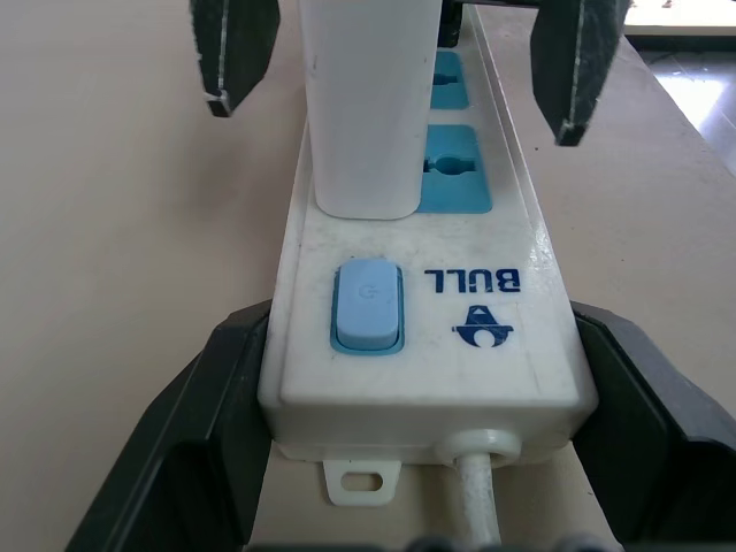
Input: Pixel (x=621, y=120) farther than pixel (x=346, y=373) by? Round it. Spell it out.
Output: Five inches
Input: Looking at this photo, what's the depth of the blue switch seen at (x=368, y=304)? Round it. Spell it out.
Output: Three inches
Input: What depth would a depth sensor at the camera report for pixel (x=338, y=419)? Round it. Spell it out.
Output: Three inches
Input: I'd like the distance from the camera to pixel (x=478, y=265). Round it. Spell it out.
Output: Four inches
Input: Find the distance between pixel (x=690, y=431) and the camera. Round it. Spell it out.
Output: Two inches
